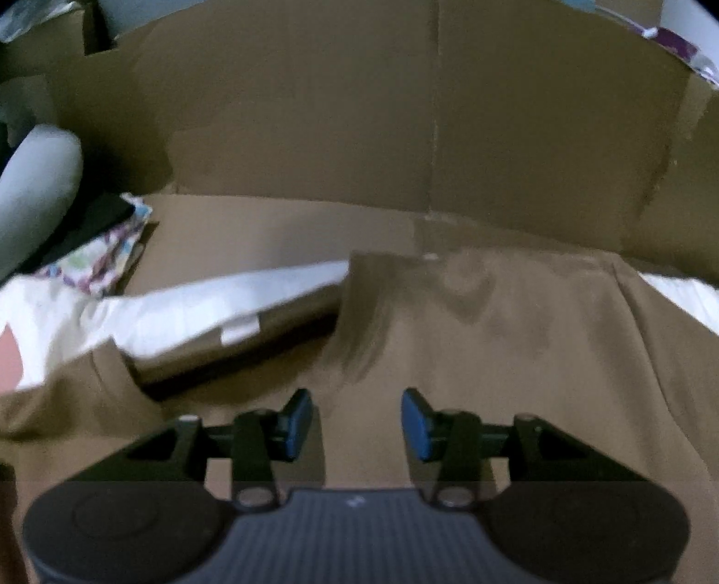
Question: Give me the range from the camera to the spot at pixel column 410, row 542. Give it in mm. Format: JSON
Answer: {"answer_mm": 43}

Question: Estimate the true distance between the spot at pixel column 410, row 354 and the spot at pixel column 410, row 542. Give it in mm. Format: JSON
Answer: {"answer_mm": 155}

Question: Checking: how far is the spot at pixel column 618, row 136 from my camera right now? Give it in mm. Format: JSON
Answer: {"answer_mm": 213}

